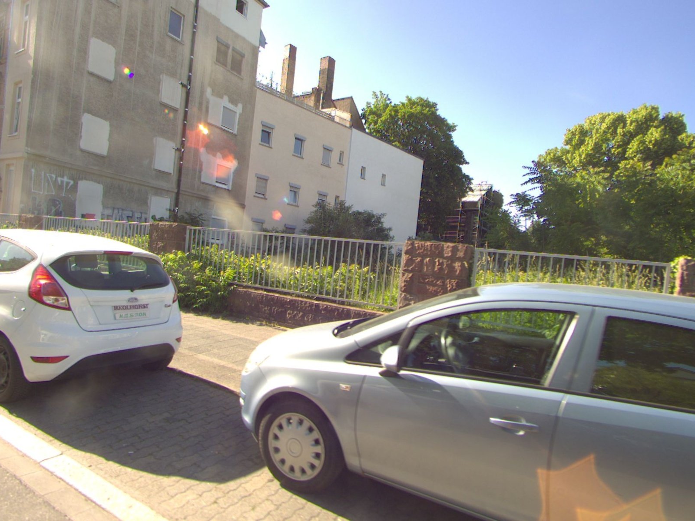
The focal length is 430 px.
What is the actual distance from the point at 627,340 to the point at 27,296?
4.32 meters

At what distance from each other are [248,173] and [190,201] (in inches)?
212

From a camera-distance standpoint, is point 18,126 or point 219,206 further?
point 219,206

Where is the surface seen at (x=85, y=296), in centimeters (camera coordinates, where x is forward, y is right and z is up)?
(364, -228, -30)

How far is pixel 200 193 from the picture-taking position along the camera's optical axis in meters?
26.8

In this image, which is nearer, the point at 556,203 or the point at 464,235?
the point at 556,203

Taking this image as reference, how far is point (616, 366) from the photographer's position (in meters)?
2.10

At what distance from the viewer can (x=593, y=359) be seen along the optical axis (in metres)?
2.15

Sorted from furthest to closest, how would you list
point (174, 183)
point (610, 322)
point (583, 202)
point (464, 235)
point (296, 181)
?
point (464, 235) > point (296, 181) > point (174, 183) > point (583, 202) > point (610, 322)

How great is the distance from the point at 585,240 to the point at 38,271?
1707cm

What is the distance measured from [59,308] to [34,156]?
19.9 metres

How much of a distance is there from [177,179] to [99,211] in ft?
16.7

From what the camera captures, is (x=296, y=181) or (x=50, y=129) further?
(x=296, y=181)

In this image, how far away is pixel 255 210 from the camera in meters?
30.7

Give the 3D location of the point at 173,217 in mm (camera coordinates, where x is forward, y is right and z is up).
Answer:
(24520, -10106, 2409)

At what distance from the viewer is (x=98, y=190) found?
21.4 meters

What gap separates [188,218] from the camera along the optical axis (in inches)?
1028

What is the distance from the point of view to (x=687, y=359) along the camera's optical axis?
210cm

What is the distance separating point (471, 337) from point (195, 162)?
25768mm

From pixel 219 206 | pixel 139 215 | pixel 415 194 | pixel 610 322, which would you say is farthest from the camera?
pixel 415 194

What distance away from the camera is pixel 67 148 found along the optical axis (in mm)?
20024

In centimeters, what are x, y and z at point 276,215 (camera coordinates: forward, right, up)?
(3218, -539, 325)

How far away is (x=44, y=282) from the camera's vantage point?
11.6ft
